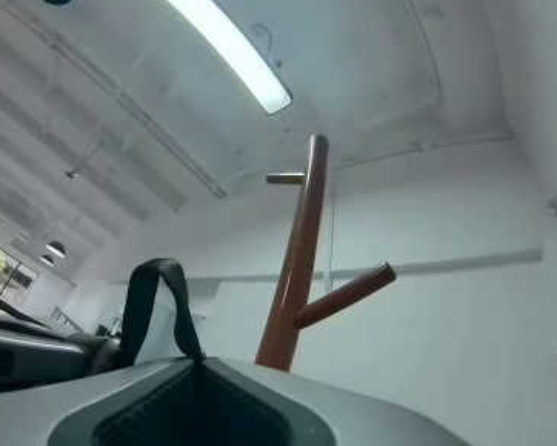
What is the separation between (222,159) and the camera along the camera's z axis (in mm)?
2674

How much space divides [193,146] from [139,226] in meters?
2.761

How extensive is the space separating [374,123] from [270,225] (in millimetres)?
1177

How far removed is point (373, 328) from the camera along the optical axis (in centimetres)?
123.7

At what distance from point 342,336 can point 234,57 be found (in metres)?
1.728

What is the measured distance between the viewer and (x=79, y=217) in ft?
13.409

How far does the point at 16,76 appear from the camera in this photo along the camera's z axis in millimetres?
1613

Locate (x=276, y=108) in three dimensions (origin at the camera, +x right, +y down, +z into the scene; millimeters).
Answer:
(13, -746, 1507)

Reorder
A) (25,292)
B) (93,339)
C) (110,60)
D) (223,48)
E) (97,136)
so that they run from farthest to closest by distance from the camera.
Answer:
1. (25,292)
2. (97,136)
3. (110,60)
4. (223,48)
5. (93,339)

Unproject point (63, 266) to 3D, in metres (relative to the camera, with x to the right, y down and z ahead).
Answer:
(-5.675, 1.098, 4.467)

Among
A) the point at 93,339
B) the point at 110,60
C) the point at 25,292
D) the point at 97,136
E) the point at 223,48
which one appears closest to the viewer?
the point at 93,339

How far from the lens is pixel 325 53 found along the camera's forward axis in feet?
5.201

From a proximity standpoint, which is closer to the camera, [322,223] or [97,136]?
[322,223]

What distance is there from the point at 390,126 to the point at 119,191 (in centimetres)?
408.3

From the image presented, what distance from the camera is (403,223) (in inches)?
58.97

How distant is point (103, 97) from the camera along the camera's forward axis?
2.194m

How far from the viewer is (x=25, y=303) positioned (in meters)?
3.428

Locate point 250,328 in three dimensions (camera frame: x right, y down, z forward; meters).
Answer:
(-0.177, 0.758, 1.590)

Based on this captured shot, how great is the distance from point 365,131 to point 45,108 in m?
4.165

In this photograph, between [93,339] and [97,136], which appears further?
[97,136]

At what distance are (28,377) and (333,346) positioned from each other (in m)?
1.419

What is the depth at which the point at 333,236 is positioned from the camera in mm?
1733

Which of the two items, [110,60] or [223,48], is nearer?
[223,48]
